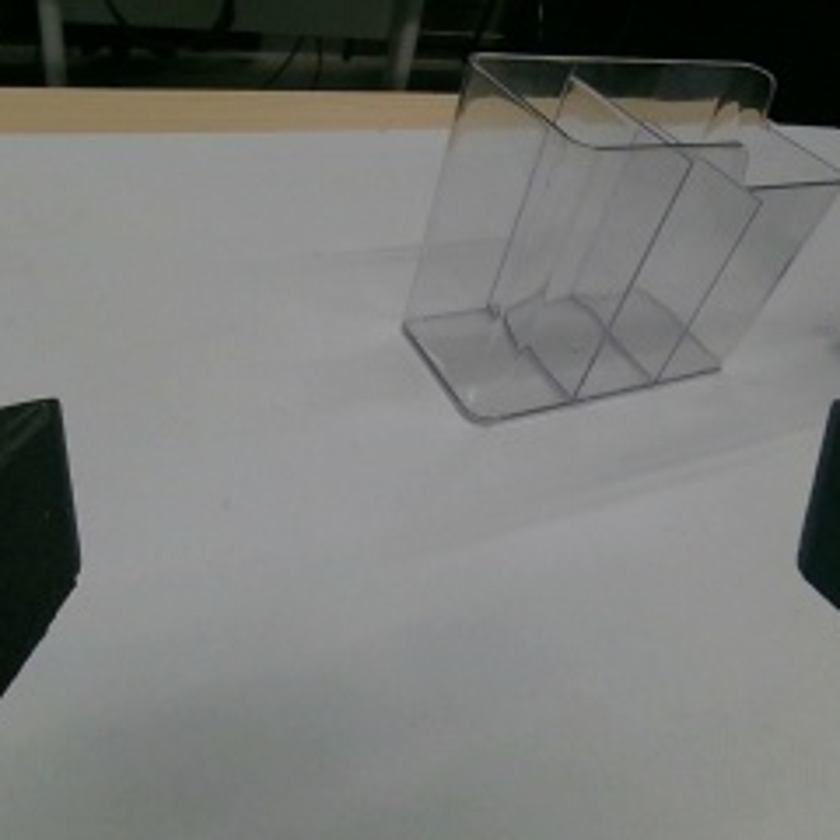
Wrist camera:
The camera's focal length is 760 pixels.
estimated width of the organizer located at (628, 211): 13.1 cm
the organizer located at (628, 211) observed depth: 21.4 cm
